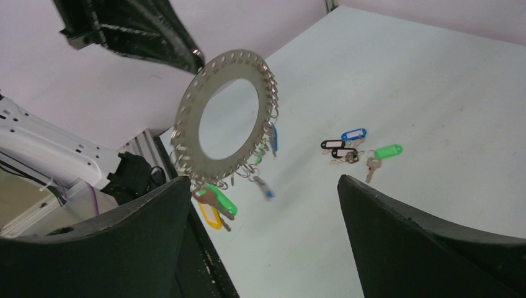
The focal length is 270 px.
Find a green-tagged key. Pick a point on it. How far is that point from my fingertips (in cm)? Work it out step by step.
Where the fingertips would meet: pixel (264, 180), depth ≈ 14.9 cm
Green-tagged key: pixel (391, 150), depth ≈ 47.7 cm
Ahead = object depth - fingertip depth = 47.7 - 14.9 = 32.8 cm
Right of the fingertips ≈ 22.7 cm
Down from the fingertips ≈ -1.6 cm
Total distance = √(ahead² + right² + down²) = √(32.8² + 22.7² + (-1.6)²) = 39.9 cm
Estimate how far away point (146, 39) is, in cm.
20.4
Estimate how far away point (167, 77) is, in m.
0.769
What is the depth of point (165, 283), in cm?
11.2
